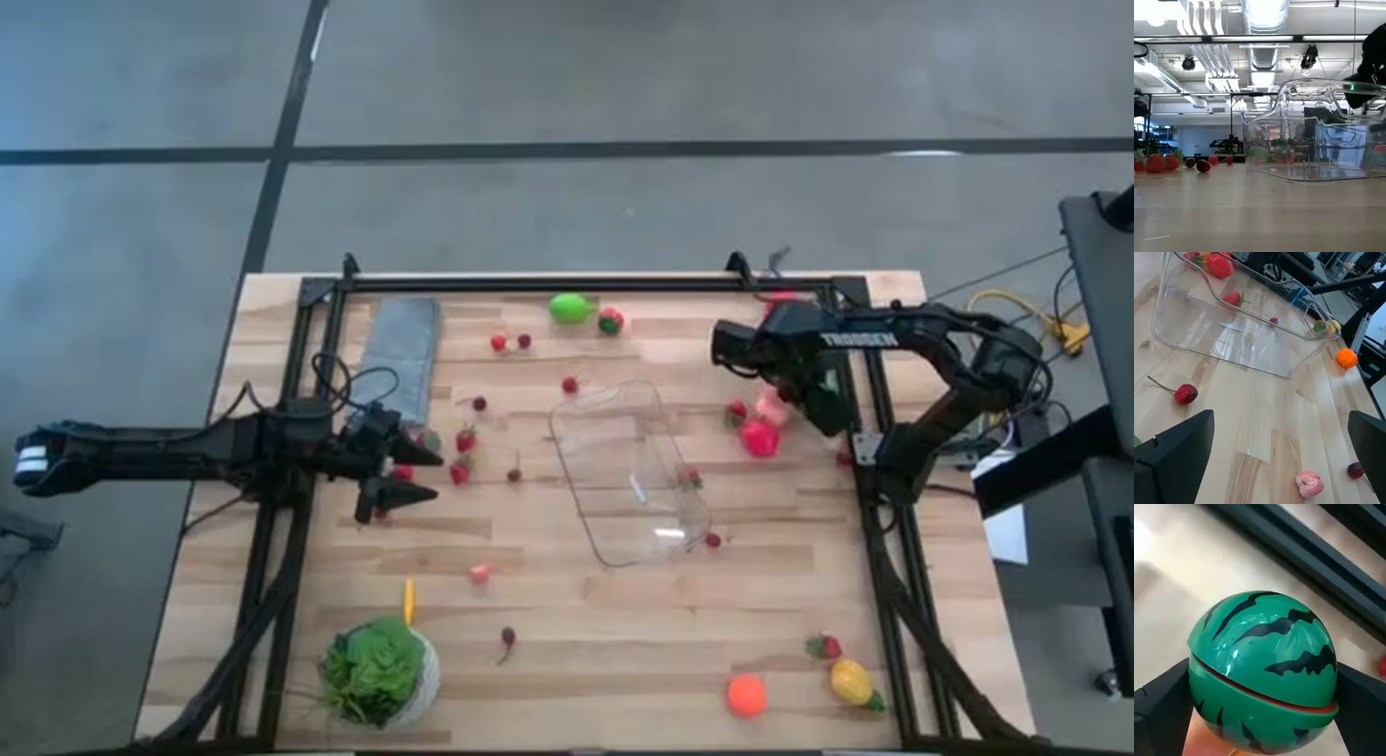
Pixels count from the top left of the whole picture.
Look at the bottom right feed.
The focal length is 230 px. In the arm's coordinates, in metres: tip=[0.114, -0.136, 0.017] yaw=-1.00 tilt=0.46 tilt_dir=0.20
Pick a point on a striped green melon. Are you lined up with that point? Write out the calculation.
Striped green melon: pixel (1262, 673)
Spot straight below the gripper: (1265, 667)
Error right in the picture ~ -0.011 m
Error up in the picture ~ 0.003 m
Picture right, in the arm's axes = (cos(yaw), sin(yaw)) = (cos(-1.00), sin(-1.00)) = (0.540, -0.841)
Picture up, in the arm's axes = (-sin(yaw), cos(yaw)) = (0.841, 0.540)
Move = error right * picture right + error up * picture up = -0.011 * (0.540, -0.841) + 0.003 * (0.841, 0.540) = (-0.003, 0.011) m
Target = tip + move = (0.114, -0.136) + (-0.003, 0.011) = (0.111, -0.125) m
Length of the move = sqrt((-0.003)**2 + 0.011**2) = 0.011 m
Lined up (within 0.02 m)? 0.011 < 0.02, so yes
